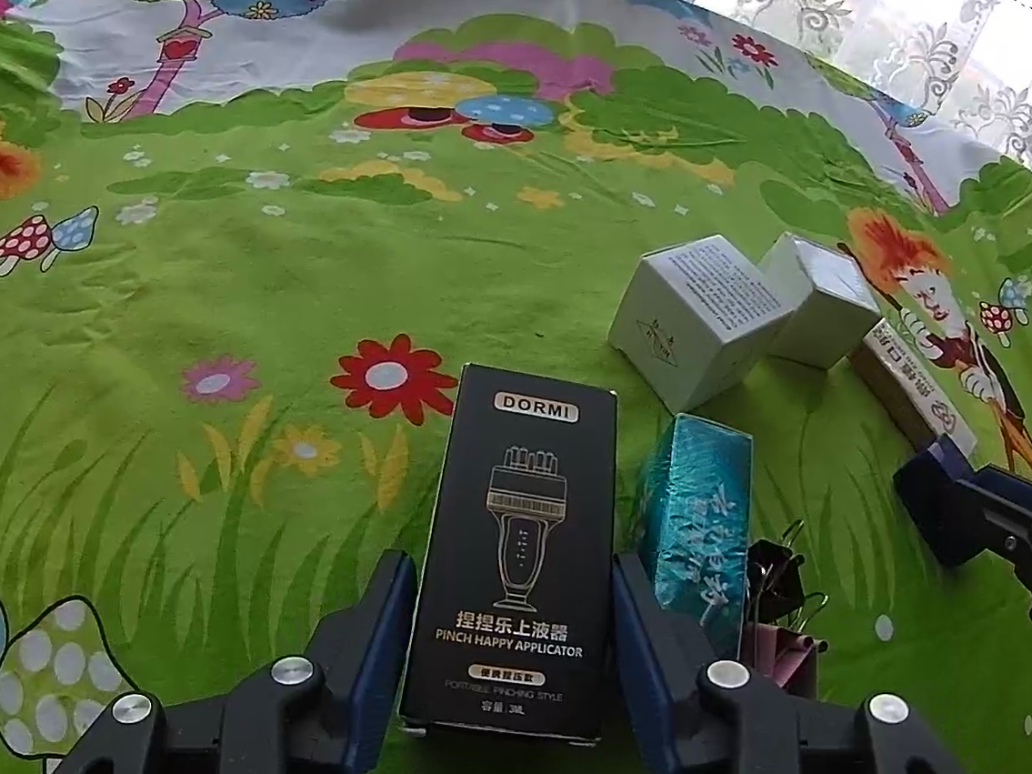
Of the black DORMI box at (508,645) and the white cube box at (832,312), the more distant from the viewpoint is the white cube box.
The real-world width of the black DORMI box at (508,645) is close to 37 mm.
